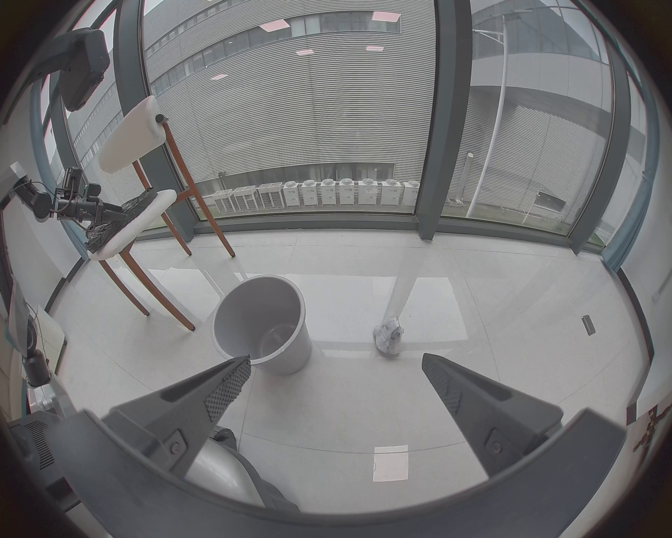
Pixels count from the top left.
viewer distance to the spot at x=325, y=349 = 0.531 m.
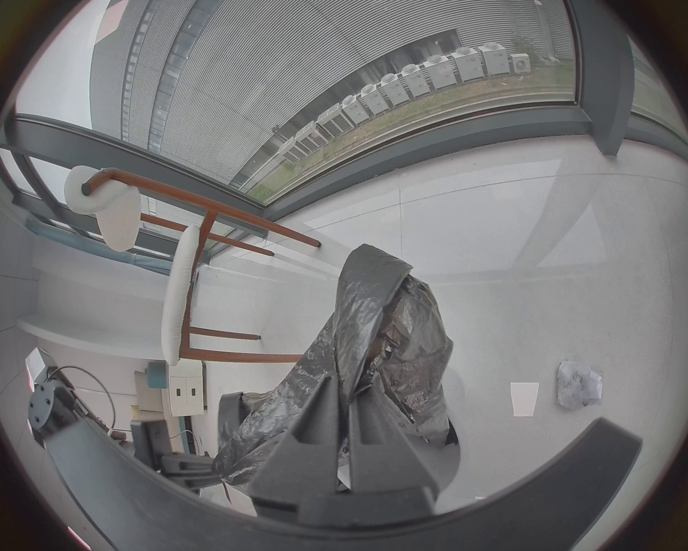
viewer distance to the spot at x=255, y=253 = 1.041 m.
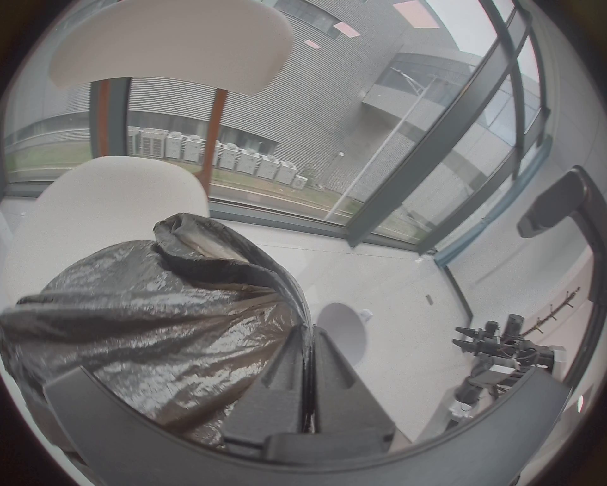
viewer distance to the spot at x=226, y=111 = 0.504 m.
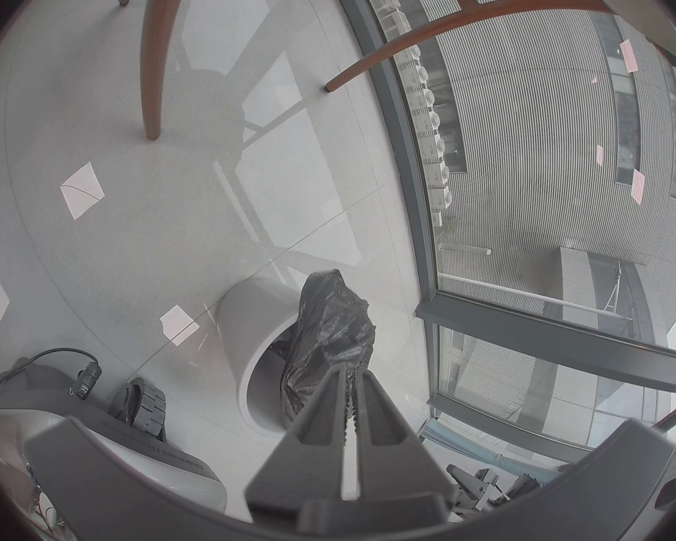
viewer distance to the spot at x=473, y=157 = 0.515 m.
